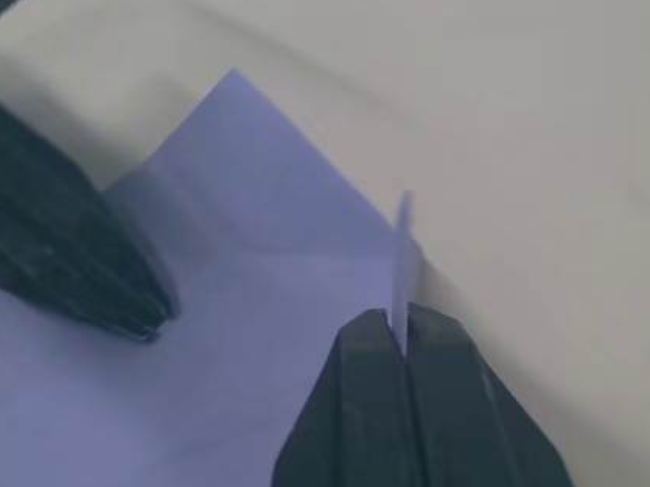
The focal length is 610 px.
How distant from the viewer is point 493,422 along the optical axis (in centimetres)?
6.4

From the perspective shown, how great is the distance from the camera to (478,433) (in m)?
0.063

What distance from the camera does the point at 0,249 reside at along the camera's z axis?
0.130 meters

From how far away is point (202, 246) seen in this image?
14.4 centimetres

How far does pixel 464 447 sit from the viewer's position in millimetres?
61

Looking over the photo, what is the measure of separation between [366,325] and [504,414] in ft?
0.079

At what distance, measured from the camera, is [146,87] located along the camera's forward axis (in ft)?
0.601

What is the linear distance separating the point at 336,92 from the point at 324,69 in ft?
0.038

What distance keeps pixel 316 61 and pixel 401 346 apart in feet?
0.388

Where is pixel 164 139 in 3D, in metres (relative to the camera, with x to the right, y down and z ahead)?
(-0.044, -0.028, 0.167)

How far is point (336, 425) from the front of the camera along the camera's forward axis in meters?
0.066

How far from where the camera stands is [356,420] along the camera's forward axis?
0.213 feet

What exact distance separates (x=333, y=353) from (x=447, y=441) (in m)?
0.021

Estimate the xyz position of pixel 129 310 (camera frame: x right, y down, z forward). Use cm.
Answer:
(-4.3, 1.5, 13.3)

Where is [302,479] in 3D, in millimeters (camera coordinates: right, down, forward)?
(-2, 24, 61)

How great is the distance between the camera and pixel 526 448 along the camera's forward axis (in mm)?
63

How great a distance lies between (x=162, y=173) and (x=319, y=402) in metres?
0.101
